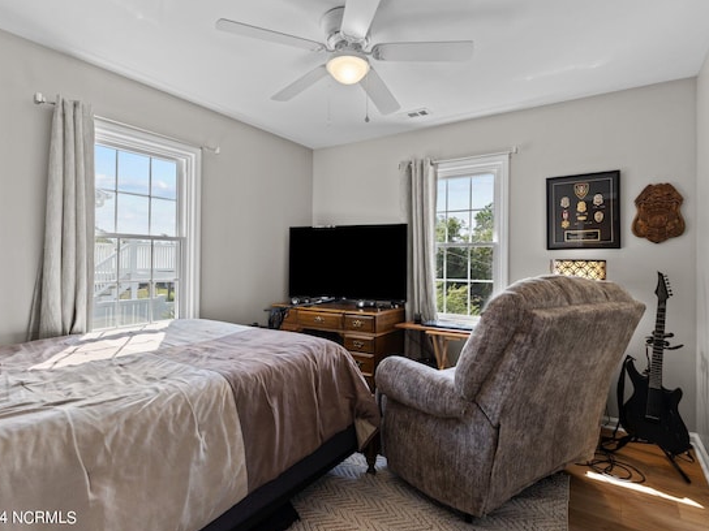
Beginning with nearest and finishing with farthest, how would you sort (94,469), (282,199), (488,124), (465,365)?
(94,469) < (465,365) < (488,124) < (282,199)

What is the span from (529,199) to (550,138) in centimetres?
53

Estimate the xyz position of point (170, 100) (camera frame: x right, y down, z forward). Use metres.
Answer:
(-1.49, -1.34, 3.20)

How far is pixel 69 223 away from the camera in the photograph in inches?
99.2

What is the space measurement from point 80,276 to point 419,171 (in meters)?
2.83

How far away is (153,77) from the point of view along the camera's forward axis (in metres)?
2.90

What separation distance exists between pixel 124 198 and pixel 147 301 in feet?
2.70

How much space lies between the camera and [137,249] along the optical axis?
3.13 meters

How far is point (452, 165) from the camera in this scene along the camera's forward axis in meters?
3.64

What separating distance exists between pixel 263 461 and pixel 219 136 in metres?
2.94

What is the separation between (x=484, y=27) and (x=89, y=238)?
9.30 ft

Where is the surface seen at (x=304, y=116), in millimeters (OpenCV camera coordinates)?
(-460, -1397, 3612)

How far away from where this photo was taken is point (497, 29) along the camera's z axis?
216 cm

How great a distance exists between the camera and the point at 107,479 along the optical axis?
1178mm

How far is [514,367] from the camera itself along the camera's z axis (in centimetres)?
155

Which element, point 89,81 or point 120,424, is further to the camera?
point 89,81

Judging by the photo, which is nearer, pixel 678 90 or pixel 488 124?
pixel 678 90

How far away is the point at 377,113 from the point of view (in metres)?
3.49

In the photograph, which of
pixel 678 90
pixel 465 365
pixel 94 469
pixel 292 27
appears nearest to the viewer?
pixel 94 469

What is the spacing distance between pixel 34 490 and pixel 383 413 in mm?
1489

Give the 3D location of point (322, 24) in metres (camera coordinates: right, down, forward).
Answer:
(-0.17, -1.34, 2.13)

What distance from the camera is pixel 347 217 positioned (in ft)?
14.4

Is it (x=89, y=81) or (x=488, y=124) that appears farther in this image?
(x=488, y=124)
